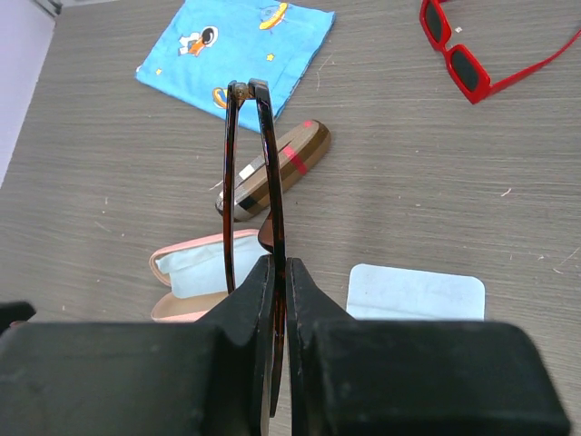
Query: For this image, determine the depth of the surface at column 439, row 300. Measure in m. A rough figure will do. Tell me briefly.
Result: Roughly 0.37 m.
Query: Looking at this photo, would you say the surface at column 97, row 95 is nearer to the camera than the surface at column 285, row 142? Write 1 for yes and 0 for no.
Result: 0
Query: How far is the surface at column 285, row 142 located from the surface at column 69, row 246 (m)? A rough figure will do. Tell me briefly.
Result: Straight line: 0.38 m.
Query: Say which is nearer to the lens: the surface at column 270, row 281 or the surface at column 391, row 143. Answer in a sentence.
Result: The surface at column 270, row 281 is nearer.
Query: Could you estimate how far the surface at column 69, row 246 is from the camera (m)? A rough figure will do. Answer in a sentence.
Result: Its depth is about 0.54 m.
Query: If I drew a straight line from the surface at column 270, row 281 to the surface at column 530, row 143, how long would it be (m)? A rough figure will do. Answer in a sentence.
Result: It comes to 0.38 m.
Query: Distance between the surface at column 97, row 95 and the surface at column 391, row 143 please
Measure in m. A rough figure will do. Tell me briefly.
Result: approx 0.49 m
